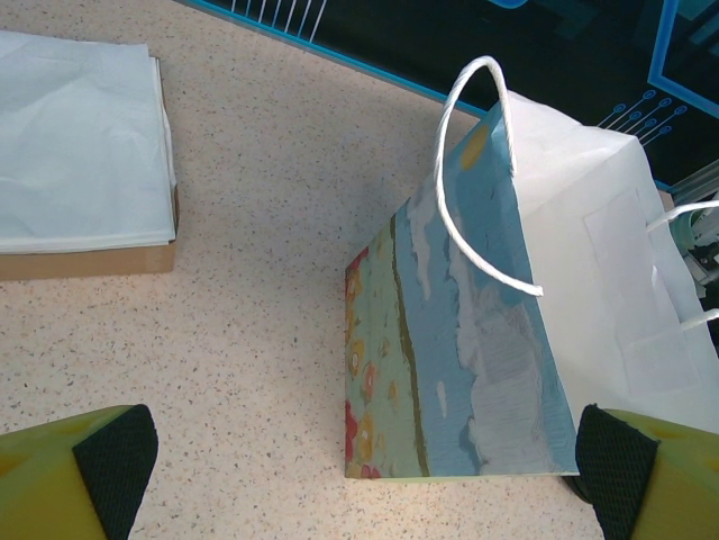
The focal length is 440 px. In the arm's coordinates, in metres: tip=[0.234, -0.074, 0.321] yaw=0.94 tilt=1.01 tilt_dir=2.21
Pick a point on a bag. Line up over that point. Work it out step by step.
Bag: at (482, 339)
Spot straight below the gripper: (202, 473)
Error right in the picture ≈ 0.111 m
Error up in the picture ≈ 0.063 m
Picture right, in the arm's axes = (cos(yaw), sin(yaw)) = (cos(0.94), sin(0.94)) = (0.590, 0.808)
Picture up, in the arm's axes = (-sin(yaw), cos(yaw)) = (-0.808, 0.590)
Move = error right * picture right + error up * picture up = 0.111 * (0.590, 0.808) + 0.063 * (-0.808, 0.590) = (0.015, 0.127) m
Goal = tip + move = (0.234, -0.074) + (0.015, 0.127) = (0.249, 0.053) m
Length of the move = sqrt(0.015^2 + 0.127^2) = 0.128 m
Lined up before the move (within 0.02 m)? 0.128 >= 0.02, so no
